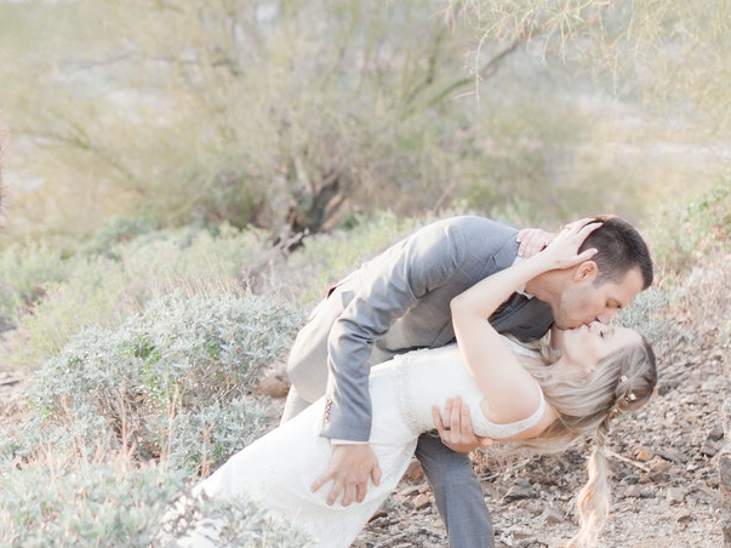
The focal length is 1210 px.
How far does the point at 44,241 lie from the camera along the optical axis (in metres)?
10.2

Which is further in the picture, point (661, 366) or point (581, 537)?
point (661, 366)

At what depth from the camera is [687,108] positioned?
9020 millimetres

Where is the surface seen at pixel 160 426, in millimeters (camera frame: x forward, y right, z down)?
(4467, -757, 562)

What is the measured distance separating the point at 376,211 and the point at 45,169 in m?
3.22

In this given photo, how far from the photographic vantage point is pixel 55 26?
11.6 m

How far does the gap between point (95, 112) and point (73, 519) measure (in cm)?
905

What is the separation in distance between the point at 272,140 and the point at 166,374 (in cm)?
585

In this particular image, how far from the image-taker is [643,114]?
1097 centimetres

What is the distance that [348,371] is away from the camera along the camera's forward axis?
2859 mm

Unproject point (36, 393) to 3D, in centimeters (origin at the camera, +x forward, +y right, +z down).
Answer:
(465, -128, 47)

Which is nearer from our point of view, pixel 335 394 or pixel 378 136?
pixel 335 394

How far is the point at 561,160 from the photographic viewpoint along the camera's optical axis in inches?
489

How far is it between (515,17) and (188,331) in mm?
2814

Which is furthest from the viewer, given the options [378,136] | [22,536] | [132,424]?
[378,136]

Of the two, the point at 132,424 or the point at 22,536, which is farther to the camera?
the point at 132,424

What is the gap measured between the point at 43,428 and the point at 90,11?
7897 millimetres

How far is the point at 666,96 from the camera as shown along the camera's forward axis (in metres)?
8.74

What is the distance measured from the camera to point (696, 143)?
8967 mm

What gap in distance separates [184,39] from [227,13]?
64 centimetres

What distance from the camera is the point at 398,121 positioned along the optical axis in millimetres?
11204

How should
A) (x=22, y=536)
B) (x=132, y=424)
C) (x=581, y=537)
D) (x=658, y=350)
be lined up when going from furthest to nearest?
(x=658, y=350) > (x=132, y=424) > (x=581, y=537) > (x=22, y=536)

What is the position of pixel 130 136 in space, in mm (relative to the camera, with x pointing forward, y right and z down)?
(10945, -2153, -1263)
